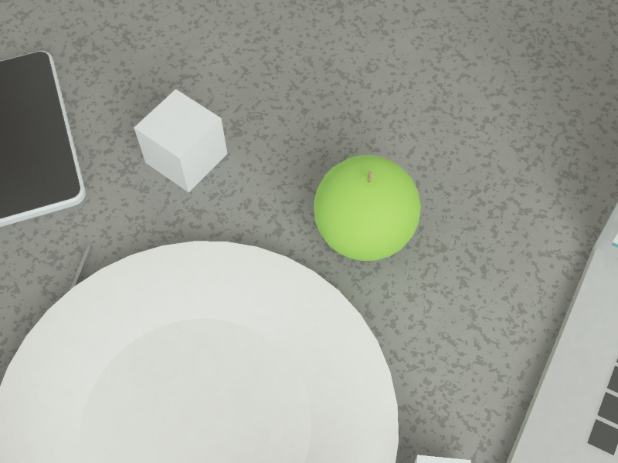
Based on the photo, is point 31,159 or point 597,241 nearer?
point 597,241

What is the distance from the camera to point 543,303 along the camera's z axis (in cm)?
54.6

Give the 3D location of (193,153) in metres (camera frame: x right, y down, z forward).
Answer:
(-0.080, -0.054, 0.568)

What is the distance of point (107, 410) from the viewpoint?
0.51 meters

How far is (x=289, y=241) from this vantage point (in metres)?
0.57

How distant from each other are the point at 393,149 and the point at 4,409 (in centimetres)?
31.9

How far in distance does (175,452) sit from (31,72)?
12.76 inches

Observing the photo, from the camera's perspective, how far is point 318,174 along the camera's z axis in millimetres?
600

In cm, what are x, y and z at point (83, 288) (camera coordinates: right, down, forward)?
(-14.8, 3.7, 54.0)

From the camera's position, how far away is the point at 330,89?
63.9cm

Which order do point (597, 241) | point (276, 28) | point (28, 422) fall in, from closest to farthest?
point (28, 422)
point (597, 241)
point (276, 28)

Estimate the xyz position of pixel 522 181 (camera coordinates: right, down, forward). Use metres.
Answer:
(0.154, -0.036, 0.594)

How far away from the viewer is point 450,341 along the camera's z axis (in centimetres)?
53.4

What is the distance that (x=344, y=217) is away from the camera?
51.7 centimetres

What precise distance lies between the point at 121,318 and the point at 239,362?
3.26 inches

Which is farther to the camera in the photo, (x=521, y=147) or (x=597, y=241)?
(x=521, y=147)

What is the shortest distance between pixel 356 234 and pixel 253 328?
9.2cm

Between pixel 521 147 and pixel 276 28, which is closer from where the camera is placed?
pixel 521 147

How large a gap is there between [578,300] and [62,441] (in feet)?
1.10

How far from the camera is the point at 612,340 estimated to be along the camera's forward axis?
0.52 meters

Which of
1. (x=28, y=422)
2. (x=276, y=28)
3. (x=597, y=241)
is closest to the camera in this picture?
(x=28, y=422)

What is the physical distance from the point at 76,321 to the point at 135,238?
0.244 ft

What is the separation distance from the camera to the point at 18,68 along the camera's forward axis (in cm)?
64.3
